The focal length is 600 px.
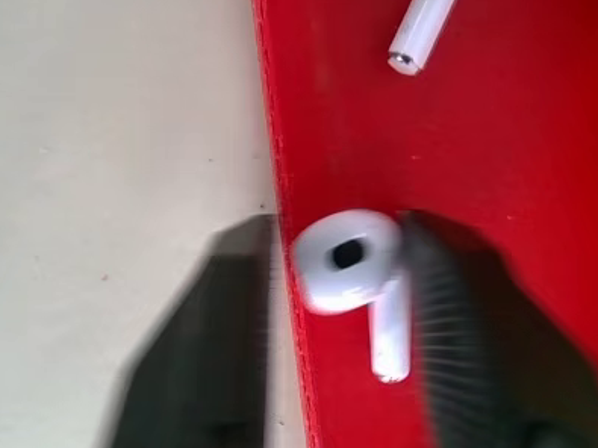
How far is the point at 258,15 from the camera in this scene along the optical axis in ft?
0.344

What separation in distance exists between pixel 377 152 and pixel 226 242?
3.4 cm

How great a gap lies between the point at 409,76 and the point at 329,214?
27mm

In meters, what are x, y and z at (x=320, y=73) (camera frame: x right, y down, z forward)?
(0.004, -0.026, 0.100)

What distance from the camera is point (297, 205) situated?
4.15 inches

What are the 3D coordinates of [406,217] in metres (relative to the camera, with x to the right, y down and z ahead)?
(0.017, -0.001, 0.094)

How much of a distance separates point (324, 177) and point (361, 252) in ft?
0.054

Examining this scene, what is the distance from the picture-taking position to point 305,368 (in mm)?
104

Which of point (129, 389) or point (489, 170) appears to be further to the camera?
point (489, 170)

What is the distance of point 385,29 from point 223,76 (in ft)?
0.103

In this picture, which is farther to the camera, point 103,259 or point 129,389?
point 103,259

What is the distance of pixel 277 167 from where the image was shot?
4.22 inches

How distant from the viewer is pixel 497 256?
8.0 cm

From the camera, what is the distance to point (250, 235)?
85 mm

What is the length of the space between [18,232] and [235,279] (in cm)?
5.7

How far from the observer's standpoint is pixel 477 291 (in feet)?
0.238

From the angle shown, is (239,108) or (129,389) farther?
(239,108)

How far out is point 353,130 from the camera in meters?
0.102

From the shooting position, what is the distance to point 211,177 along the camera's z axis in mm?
113

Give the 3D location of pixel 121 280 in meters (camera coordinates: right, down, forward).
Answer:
(-0.034, 0.011, 0.115)
